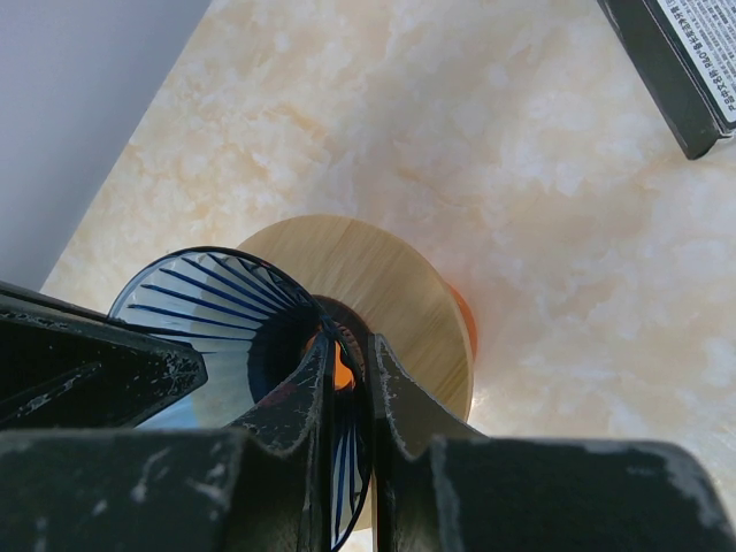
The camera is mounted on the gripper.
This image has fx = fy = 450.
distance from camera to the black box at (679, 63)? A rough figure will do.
Close to 0.22 m.
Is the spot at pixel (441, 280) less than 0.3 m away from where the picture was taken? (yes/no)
Yes
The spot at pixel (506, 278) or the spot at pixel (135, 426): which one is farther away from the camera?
I think the spot at pixel (506, 278).
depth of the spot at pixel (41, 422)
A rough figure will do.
0.12 m from the camera.
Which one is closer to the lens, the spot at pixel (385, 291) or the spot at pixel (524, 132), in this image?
The spot at pixel (385, 291) is closer to the camera.
